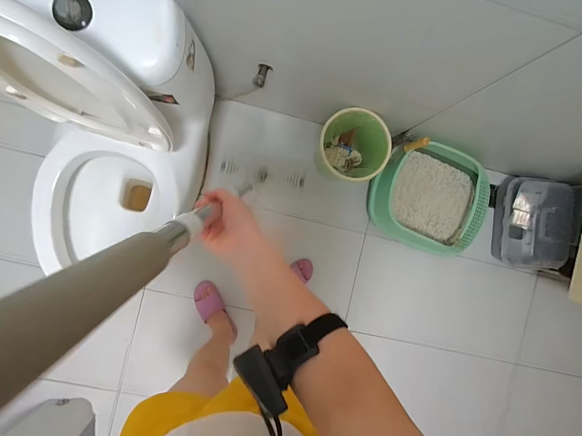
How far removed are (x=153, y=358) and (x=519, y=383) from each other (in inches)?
56.64

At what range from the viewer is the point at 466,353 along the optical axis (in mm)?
1358

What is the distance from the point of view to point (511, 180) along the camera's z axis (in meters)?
1.187

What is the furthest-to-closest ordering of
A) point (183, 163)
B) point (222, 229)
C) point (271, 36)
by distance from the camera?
point (271, 36), point (183, 163), point (222, 229)

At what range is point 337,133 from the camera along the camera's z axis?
43.82 inches

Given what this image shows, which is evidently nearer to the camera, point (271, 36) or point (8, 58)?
point (8, 58)

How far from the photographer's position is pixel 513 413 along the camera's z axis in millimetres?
1267

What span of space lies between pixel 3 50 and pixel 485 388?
186.1cm

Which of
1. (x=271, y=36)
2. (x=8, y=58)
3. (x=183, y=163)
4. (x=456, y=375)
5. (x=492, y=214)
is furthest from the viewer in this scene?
(x=456, y=375)

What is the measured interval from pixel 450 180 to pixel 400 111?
339 mm

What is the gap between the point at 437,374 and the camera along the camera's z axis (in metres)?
1.446

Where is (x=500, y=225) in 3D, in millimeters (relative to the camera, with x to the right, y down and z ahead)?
(809, 30, 1205)

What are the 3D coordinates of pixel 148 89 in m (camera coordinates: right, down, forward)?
(-0.276, -0.249, 0.607)

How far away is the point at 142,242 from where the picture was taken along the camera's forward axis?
7.72 inches

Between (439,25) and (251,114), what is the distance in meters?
0.663

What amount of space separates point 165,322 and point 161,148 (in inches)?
29.59

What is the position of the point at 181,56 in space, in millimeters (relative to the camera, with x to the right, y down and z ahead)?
(-212, -313, 605)

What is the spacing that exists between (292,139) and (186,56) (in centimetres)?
56.6

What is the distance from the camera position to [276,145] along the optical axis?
1150mm

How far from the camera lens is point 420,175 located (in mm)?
1187

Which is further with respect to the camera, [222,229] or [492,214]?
[492,214]

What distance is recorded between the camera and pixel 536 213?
3.805 feet

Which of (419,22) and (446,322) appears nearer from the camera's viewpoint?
(419,22)
